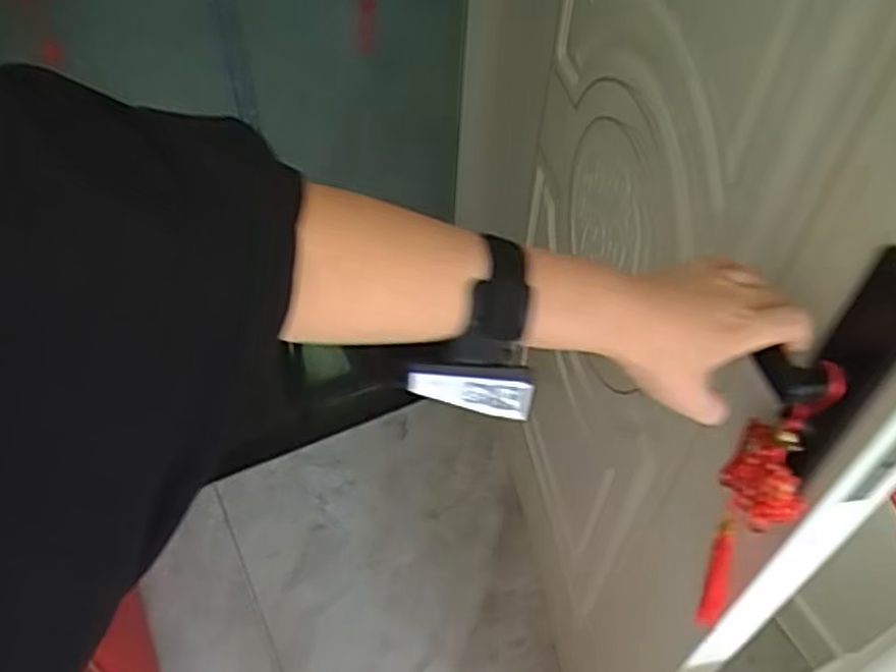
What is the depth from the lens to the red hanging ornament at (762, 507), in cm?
56.0
